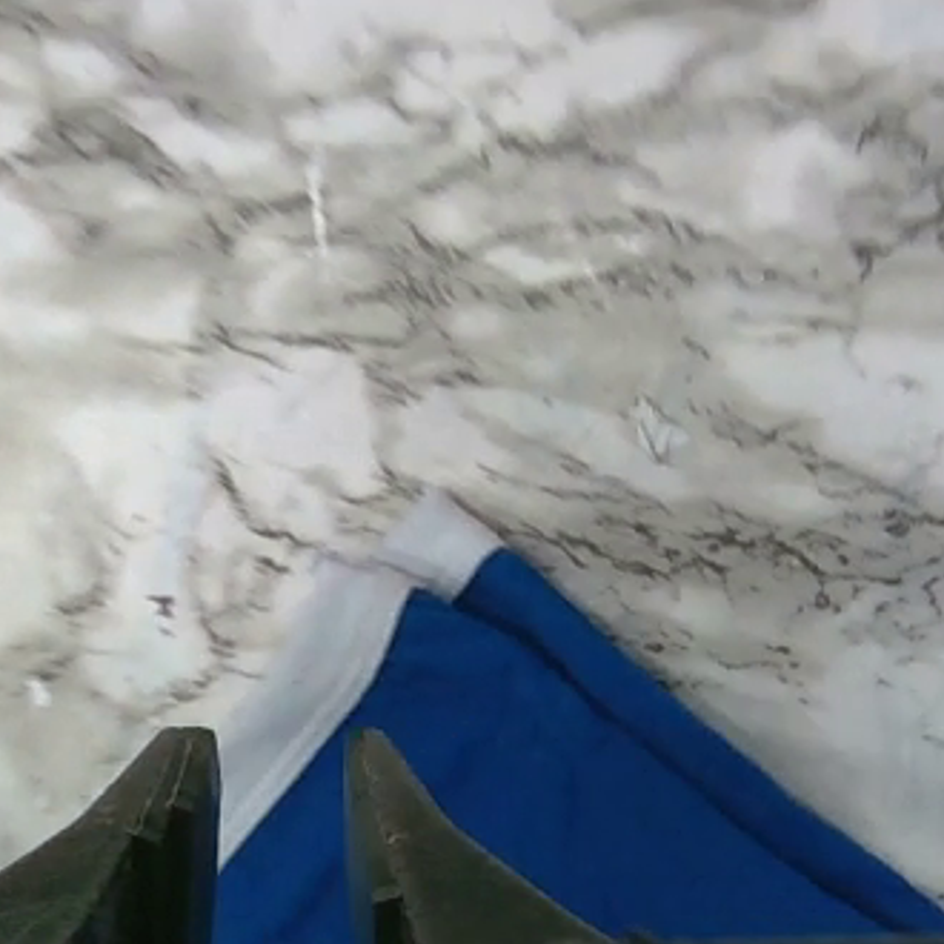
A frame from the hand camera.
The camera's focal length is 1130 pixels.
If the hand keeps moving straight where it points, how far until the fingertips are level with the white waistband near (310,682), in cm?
6.0 cm
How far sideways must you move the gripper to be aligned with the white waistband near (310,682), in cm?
right: 0.3 cm
